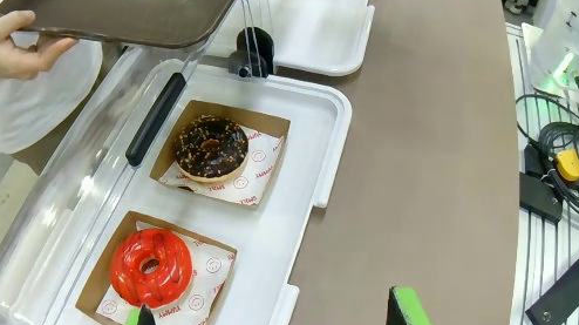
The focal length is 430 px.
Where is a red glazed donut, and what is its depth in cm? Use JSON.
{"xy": [159, 288], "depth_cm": 43.0}
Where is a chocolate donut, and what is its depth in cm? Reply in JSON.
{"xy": [212, 144], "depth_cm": 52.5}
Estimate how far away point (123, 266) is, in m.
0.443
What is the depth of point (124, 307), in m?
0.445
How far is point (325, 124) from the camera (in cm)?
54.9
